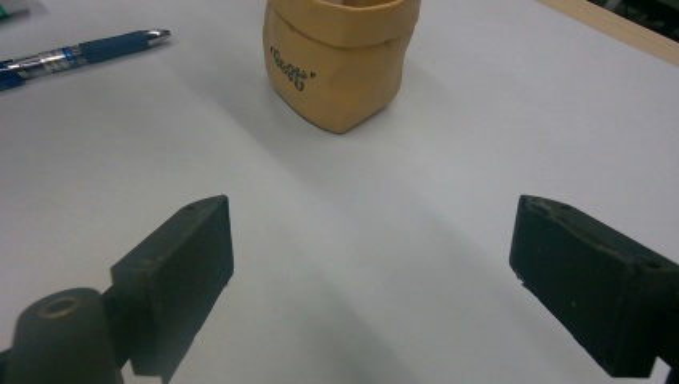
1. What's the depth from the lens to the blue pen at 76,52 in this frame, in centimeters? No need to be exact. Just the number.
21
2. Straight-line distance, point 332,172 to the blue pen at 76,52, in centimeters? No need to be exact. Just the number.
18
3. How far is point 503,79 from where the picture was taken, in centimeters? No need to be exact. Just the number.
24
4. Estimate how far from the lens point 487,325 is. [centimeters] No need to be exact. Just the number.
15
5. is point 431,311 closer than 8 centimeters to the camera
No.
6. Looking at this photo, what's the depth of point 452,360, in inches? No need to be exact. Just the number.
6
